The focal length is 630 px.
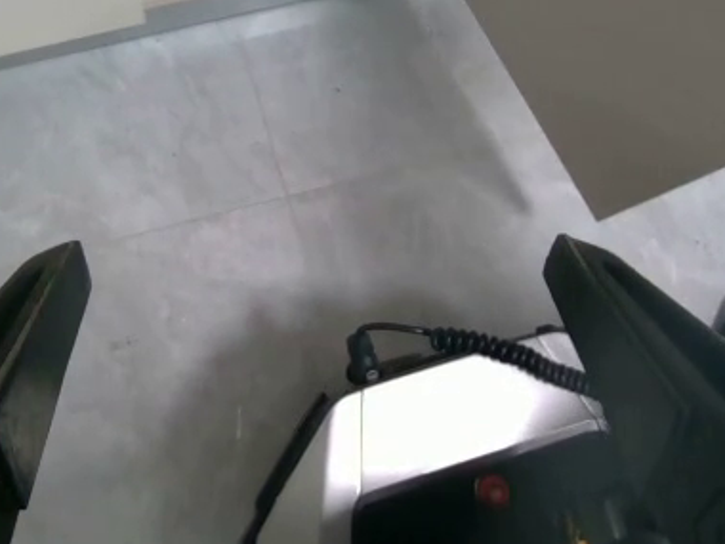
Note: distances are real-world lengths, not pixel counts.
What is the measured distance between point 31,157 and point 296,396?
464mm

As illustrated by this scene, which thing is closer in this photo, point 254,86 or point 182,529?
point 182,529

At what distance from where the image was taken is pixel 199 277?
0.777 m

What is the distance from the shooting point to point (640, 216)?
0.924 meters

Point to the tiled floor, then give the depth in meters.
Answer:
[201,184], 0.801 meters

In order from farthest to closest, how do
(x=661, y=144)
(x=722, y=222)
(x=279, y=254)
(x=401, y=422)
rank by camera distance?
(x=722, y=222)
(x=279, y=254)
(x=661, y=144)
(x=401, y=422)

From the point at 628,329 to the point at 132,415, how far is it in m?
0.716

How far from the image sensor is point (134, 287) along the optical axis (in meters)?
0.756

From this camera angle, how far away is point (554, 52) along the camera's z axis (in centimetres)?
74.9

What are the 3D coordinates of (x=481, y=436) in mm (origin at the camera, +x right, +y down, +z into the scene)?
(103, 147, 568)

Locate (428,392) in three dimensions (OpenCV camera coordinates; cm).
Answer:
(5.5, 10.6, 55.6)

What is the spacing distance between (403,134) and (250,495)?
1.711 feet

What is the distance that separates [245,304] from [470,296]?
11.79 inches

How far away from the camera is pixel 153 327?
0.752 meters

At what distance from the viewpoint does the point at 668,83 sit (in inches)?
25.47

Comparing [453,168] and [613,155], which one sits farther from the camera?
[453,168]

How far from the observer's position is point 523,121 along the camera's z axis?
920mm

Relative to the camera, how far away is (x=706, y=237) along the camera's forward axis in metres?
0.938
